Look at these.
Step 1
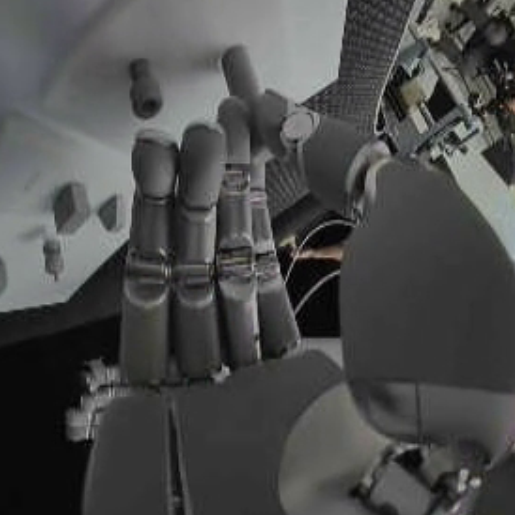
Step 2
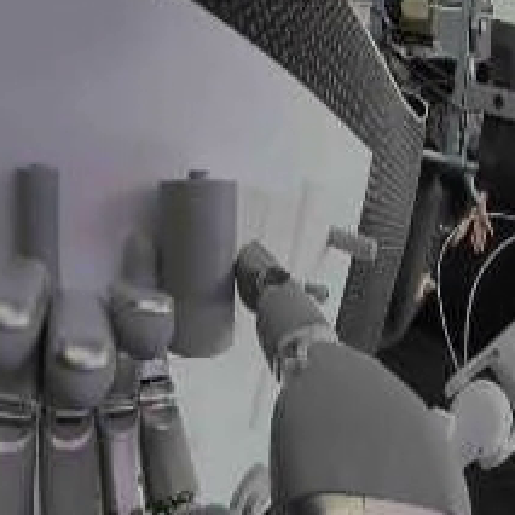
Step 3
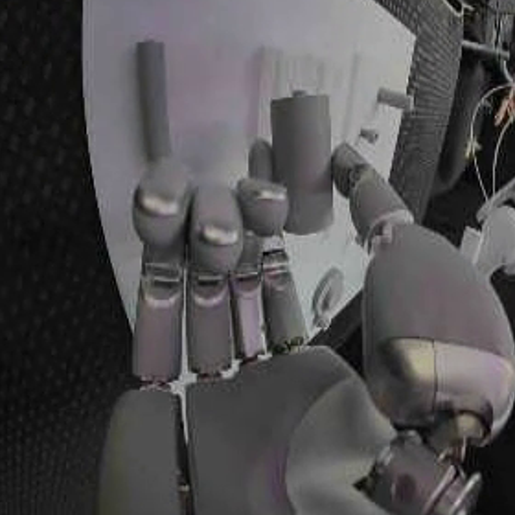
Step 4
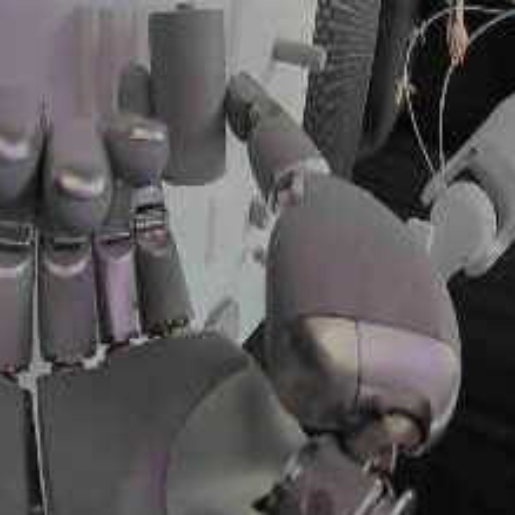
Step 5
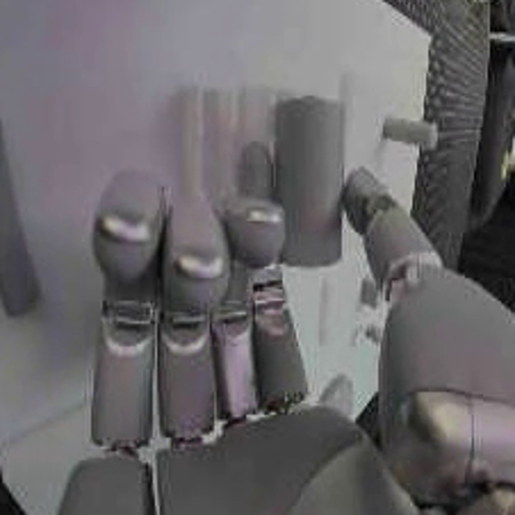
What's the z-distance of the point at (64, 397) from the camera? 12.0 cm
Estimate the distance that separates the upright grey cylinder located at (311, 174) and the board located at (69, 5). 11.0 cm
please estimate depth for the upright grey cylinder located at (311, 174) 12.8 cm
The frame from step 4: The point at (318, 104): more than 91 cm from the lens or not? no
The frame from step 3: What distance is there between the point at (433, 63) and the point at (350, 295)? 38.4 cm
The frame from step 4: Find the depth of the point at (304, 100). 32.9 cm
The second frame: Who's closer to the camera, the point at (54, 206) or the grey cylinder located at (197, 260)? the point at (54, 206)
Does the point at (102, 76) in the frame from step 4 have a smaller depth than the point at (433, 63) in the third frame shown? yes
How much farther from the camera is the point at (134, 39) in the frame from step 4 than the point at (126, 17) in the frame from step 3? 3.1 cm
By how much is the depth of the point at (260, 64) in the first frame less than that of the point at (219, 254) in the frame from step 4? 13.5 cm
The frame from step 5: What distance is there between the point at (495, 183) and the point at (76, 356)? 149.6 cm
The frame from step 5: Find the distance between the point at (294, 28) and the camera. 14.4 cm
